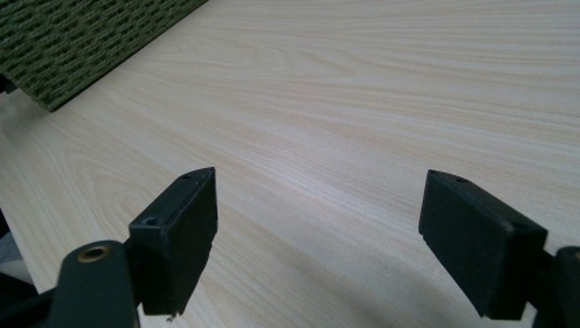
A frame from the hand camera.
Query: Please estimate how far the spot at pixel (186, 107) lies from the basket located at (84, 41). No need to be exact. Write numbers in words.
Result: eight inches
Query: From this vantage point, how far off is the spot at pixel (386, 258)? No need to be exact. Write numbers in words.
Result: five inches
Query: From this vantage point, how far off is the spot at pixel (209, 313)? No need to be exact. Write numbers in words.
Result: five inches
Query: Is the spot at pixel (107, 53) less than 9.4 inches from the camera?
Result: no
